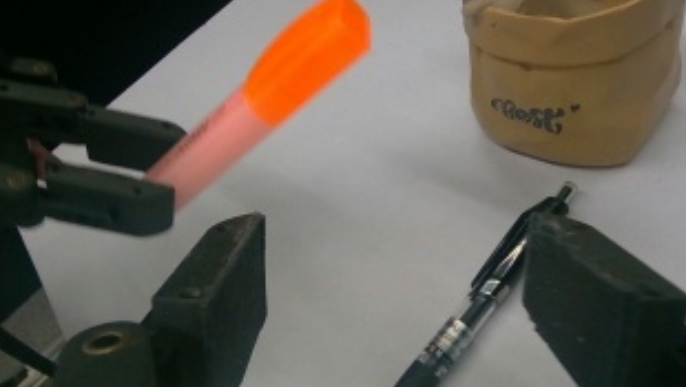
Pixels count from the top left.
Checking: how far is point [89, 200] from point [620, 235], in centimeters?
19.3
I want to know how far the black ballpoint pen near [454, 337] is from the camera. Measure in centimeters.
17.3
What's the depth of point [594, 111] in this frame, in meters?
0.179
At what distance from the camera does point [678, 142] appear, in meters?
0.196
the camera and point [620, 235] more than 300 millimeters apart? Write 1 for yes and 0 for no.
0
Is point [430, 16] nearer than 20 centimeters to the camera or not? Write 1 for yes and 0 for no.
0
